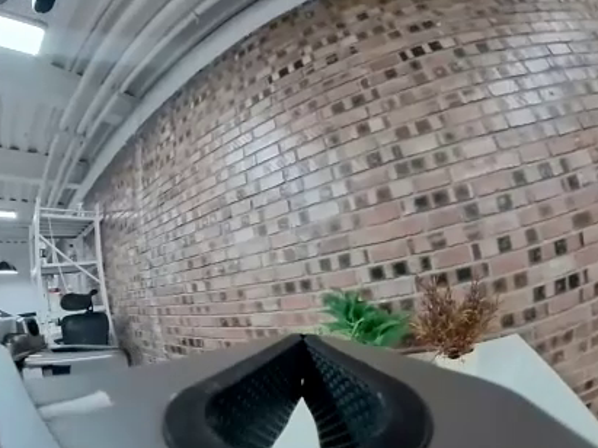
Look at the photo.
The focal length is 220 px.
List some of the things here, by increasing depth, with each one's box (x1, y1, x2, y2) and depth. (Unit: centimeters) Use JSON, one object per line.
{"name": "brown dried plant", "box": [412, 279, 498, 359], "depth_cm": 40.7}
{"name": "green potted plant", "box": [322, 291, 410, 348], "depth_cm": 52.5}

